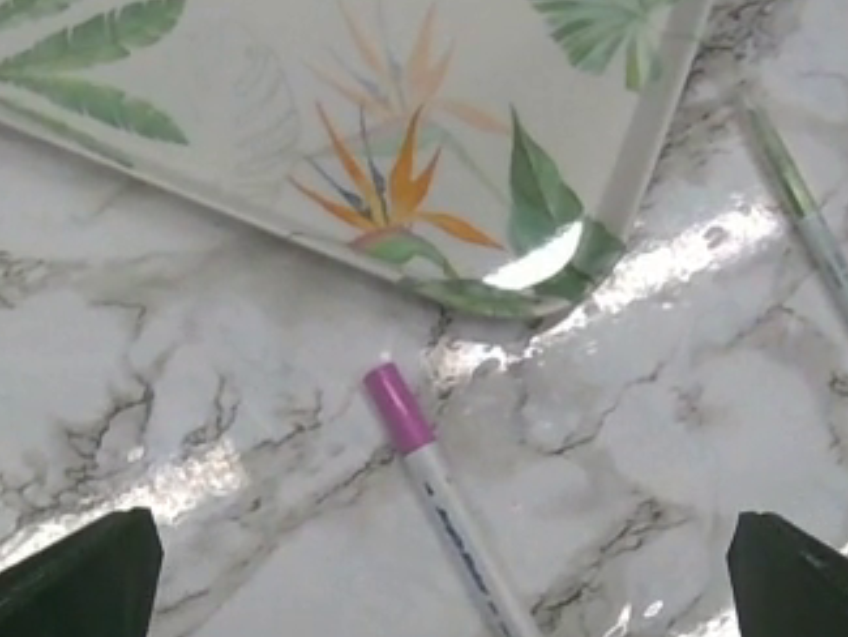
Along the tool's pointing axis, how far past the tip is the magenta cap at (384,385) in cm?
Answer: 15 centimeters
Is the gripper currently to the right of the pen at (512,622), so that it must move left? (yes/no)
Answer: no
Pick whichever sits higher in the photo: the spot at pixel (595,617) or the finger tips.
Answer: the finger tips
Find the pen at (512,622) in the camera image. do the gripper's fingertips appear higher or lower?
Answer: higher
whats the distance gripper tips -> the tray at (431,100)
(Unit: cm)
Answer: 25 centimeters
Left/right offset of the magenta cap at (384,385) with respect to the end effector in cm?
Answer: left by 3 centimeters
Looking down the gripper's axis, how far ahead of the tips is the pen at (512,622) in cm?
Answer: 8 centimeters
